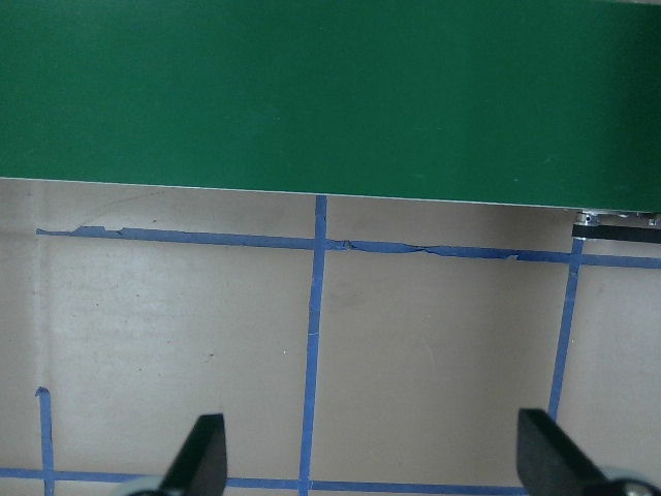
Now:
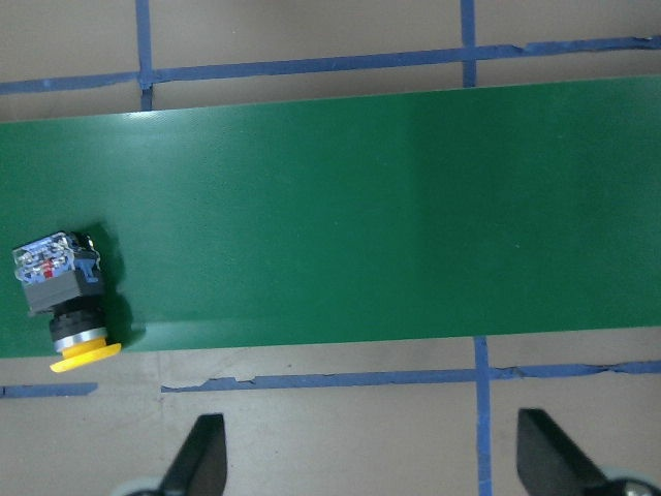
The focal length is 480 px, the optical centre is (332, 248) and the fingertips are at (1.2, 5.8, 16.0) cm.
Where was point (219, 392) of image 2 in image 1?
[89, 238]
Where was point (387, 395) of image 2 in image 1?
[238, 254]
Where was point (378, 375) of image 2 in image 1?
[231, 237]
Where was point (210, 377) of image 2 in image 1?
[81, 225]
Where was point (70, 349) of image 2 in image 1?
out of view
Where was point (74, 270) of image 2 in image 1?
out of view
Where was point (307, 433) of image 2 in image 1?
[165, 280]
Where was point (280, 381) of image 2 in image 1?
[145, 234]
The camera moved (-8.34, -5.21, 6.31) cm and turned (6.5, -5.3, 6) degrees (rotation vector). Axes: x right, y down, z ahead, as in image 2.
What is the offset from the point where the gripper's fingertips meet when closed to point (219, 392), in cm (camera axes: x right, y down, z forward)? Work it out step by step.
Same point in image 1: (89, 238)
Lens distortion: small
Corrected for the turn = (89, 238) rotated by (-6.5, 5.3, -6) degrees = (144, 314)
Shift in y = 314 - 392 = -78 px
Pixels from centre = 314 - 248 = 66 px
Depth = (focal length * move down - pixels from centre * move ahead) / shift = (480 * (-5.21) - 66 * 6.31) / (-78) = (-2500.8 - 416.46) / (-78) = -2917.26 / (-78) = 37.4 cm
Right of the camera = (x - centre x) * depth / focal length = (219 - 332) * 37.4 / 480 = -8.8 cm
Down from the camera = (y - centre y) * depth / focal length = (392 - 248) * 37.4 / 480 = 11.2 cm
From the fingertips = (right, down, depth) - fingertips = (-8.8, 11.2, 37.4) - (1.2, 5.8, 16.0) = (-10.0, 5.4, 21.4) cm
Is that point where the fingertips would close? no
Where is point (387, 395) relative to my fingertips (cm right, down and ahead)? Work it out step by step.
Same point in image 1: (238, 254)
Lens distortion: small
Corrected for the turn = (238, 254) rotated by (-6.5, 5.3, -6) degrees = (287, 316)
Shift in x = 287 - 387 = -100 px
Pixels from centre = 287 - 332 = -45 px
Depth = (focal length * move right - pixels from centre * move ahead) / shift = (480 * (-8.34) - (-45) * 6.31) / (-100) = (-4003.2 - (-283.95)) / (-100) = -3719.25 / (-100) = 37.2 cm
Right of the camera = (x - centre x) * depth / focal length = (387 - 332) * 37.2 / 480 = 4.3 cm
Down from the camera = (y - centre y) * depth / focal length = (395 - 248) * 37.2 / 480 = 11.4 cm
From the fingertips = (right, down, depth) - fingertips = (4.3, 11.4, 37.2) - (1.2, 5.8, 16.0) = (3.1, 5.6, 21.2) cm
Is that point where the fingertips would close? no
